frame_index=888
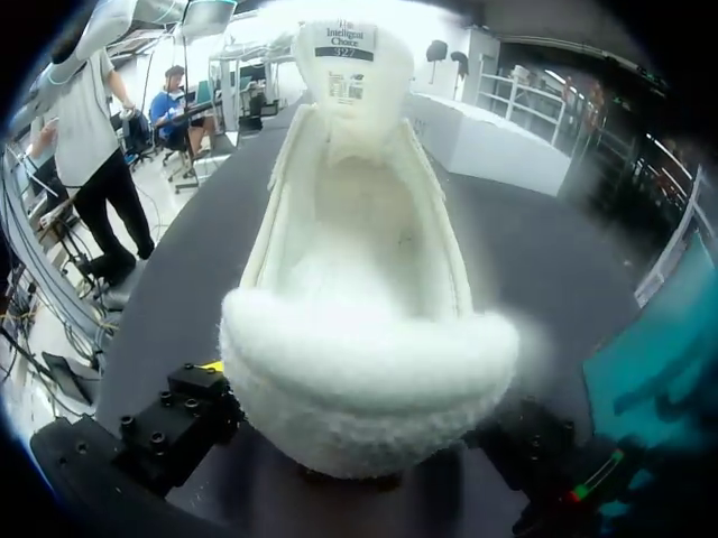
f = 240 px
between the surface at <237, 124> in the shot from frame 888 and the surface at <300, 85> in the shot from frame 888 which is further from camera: Looks like the surface at <300, 85> in the shot from frame 888.
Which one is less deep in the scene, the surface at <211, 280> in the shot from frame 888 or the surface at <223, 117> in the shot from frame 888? The surface at <211, 280> in the shot from frame 888 is in front.
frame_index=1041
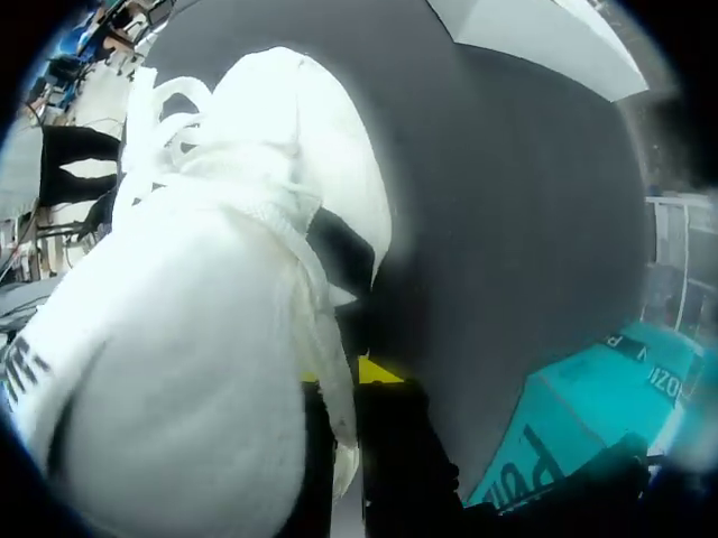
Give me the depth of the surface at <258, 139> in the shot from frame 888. About 41.7 centimeters.
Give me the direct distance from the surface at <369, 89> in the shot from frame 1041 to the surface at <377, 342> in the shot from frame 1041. Looks like 18.4 centimeters.
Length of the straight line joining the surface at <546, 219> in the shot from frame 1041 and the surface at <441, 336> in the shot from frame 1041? Around 13.1 centimeters.
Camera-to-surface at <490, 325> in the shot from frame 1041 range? 15.7 centimeters, roughly.
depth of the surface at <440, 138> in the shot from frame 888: 33.7 centimeters.
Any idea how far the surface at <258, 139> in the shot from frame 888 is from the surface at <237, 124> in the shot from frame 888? My estimate is 177.8 centimeters.
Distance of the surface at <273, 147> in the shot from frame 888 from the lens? 37.1 centimeters, roughly.
